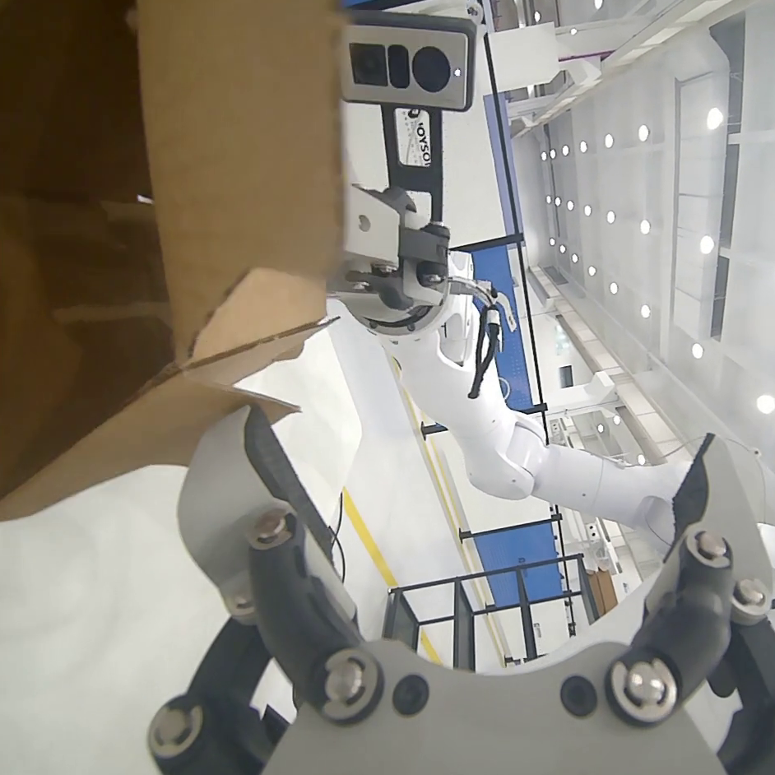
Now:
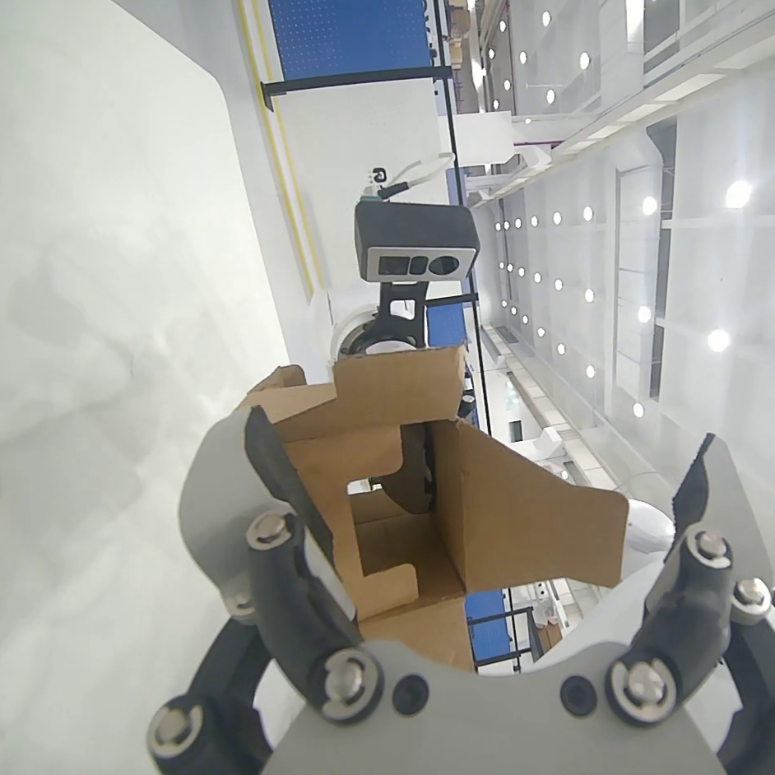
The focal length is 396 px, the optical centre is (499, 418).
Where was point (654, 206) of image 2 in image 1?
[719, 119]
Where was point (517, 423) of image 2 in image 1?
[567, 368]
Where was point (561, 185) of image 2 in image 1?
[613, 102]
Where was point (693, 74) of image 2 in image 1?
out of view
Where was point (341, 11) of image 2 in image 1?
out of view
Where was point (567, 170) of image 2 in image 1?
[619, 84]
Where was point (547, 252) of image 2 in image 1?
[598, 181]
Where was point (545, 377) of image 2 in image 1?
[596, 319]
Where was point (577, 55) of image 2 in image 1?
out of view
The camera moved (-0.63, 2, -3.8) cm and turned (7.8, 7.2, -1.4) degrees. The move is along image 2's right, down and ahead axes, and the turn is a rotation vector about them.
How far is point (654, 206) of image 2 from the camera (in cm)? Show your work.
In image 1: (719, 119)
Lens distortion: too large to triangulate
Depth ≈ 498.9 cm
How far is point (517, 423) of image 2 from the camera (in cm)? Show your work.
In image 1: (567, 368)
Lens distortion: small
Corrected for the turn = (567, 368) rotated by (-7.8, -7.2, 1.4) degrees = (517, 424)
Parallax in y = 424 - 423 = 1 px, too small to triangulate
Depth ≈ 714.7 cm
